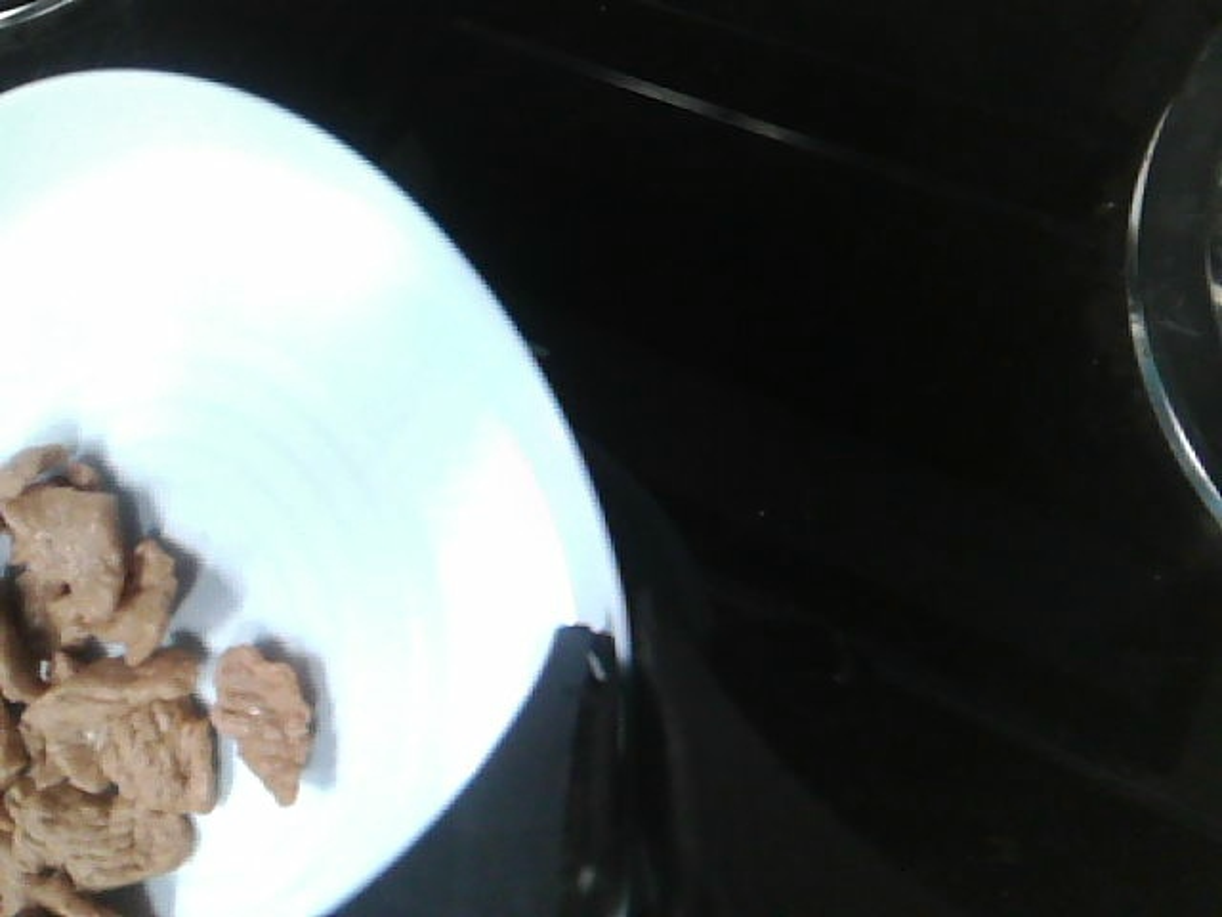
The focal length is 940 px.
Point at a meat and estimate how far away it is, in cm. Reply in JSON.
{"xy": [260, 707], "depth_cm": 14.1}
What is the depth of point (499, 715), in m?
0.127
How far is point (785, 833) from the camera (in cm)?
7.0
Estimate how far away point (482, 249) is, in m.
0.227
